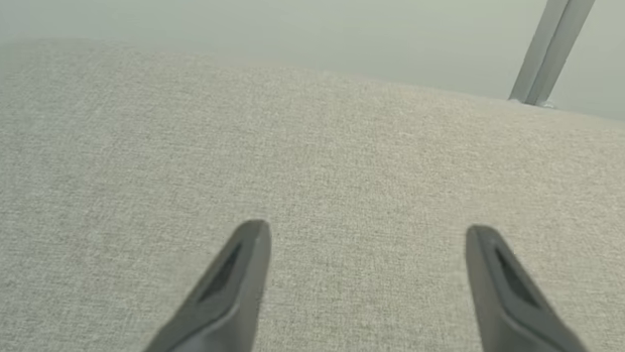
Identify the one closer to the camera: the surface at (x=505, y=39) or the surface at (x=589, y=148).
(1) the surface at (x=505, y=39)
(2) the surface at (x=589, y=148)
(2)

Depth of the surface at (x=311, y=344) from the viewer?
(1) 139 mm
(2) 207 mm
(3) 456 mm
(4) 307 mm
(2)

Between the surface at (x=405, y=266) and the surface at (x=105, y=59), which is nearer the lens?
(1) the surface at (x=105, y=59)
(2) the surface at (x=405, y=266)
(2)

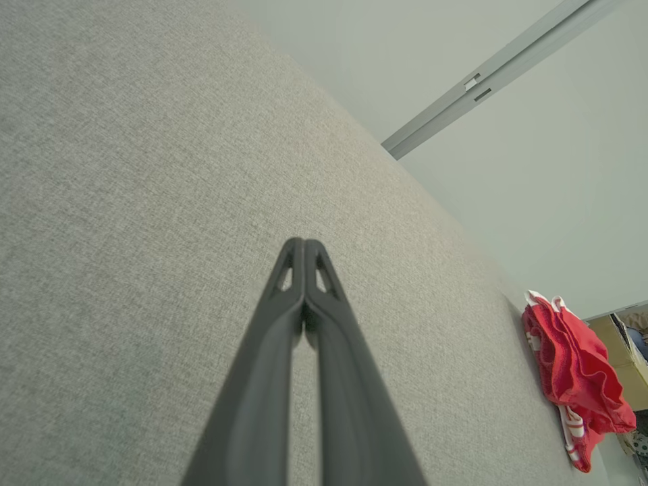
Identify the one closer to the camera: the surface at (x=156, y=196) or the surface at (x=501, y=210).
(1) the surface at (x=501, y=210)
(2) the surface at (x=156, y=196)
(2)

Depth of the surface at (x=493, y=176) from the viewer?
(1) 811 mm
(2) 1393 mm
(1)

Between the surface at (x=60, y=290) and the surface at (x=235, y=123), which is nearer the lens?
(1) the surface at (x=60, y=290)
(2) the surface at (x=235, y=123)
(1)

